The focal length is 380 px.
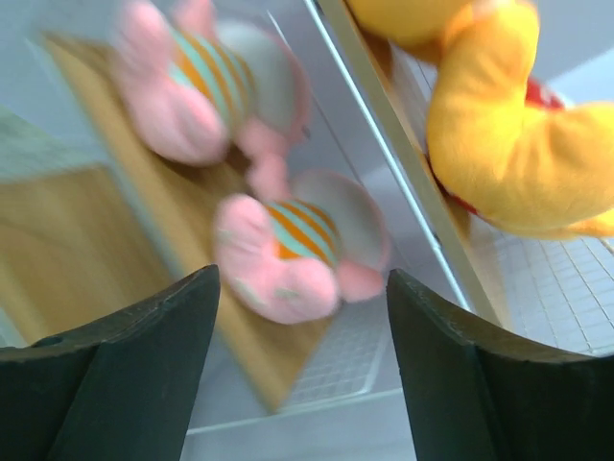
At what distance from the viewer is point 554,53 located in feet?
1.350

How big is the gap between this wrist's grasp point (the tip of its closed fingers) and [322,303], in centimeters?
9.1

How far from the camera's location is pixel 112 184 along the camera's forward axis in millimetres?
509

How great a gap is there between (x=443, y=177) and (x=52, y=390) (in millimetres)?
173

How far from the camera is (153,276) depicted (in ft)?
1.652

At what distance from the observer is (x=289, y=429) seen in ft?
1.367

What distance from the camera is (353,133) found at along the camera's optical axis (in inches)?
17.05

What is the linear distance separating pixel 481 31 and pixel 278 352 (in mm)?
239

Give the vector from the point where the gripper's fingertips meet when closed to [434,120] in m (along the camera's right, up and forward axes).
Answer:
(0.064, 0.071, 0.035)

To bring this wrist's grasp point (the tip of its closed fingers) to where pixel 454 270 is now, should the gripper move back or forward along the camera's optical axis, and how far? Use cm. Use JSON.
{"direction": "forward", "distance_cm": 3.9}

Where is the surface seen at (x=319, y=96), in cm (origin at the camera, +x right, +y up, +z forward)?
(0.6, 14.6, 41.7)

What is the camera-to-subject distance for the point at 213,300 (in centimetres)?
14.0

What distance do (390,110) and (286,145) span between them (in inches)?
5.93

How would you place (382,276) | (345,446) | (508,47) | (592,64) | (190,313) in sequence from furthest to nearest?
(592,64)
(345,446)
(382,276)
(508,47)
(190,313)

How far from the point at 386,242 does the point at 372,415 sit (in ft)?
0.567

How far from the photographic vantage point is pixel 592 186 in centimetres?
14.3

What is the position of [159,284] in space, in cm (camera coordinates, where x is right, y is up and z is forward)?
(-20.9, -7.6, 50.7)

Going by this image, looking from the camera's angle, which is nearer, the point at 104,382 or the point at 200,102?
the point at 104,382

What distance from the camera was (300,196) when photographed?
0.982 ft

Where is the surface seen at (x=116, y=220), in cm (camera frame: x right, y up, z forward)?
(-26.0, 1.1, 49.2)

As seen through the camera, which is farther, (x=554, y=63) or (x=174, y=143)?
(x=554, y=63)

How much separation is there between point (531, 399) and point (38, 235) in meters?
0.486

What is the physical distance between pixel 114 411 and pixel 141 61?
22.5cm

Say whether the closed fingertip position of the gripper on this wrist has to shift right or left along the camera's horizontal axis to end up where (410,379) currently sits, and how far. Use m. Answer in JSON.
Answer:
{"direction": "right", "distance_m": 0.034}

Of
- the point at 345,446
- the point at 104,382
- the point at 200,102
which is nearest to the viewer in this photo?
the point at 104,382

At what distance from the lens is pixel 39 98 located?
1.455ft

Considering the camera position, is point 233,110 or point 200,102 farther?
point 233,110
